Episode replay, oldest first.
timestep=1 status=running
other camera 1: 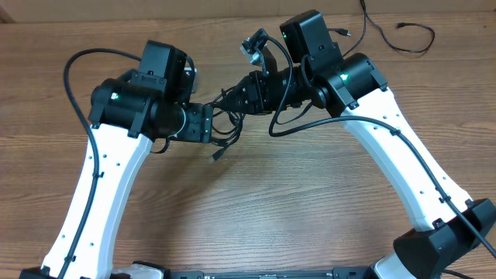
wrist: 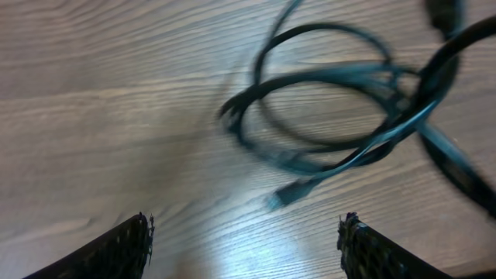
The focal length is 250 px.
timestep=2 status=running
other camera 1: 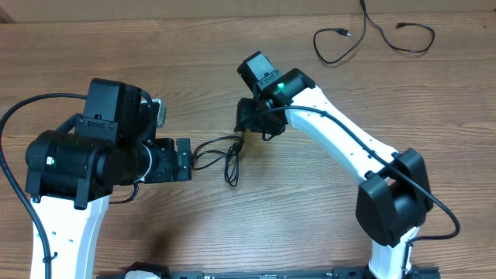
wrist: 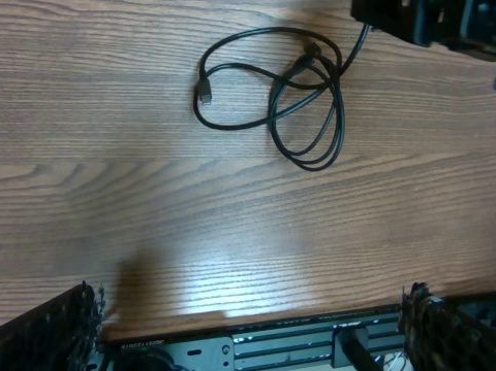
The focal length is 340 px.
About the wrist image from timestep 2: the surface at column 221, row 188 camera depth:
38.1 cm
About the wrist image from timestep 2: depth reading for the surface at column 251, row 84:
36.8 cm
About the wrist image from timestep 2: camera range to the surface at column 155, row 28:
34.2 cm
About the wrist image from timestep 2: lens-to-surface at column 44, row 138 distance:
33.9 cm
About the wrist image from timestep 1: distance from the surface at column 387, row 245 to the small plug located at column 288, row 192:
28.5 cm
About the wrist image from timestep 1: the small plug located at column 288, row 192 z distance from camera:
35.2 cm
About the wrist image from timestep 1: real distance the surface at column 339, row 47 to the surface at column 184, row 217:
30.7 cm
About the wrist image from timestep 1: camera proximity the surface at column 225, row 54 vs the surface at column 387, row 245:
The surface at column 387, row 245
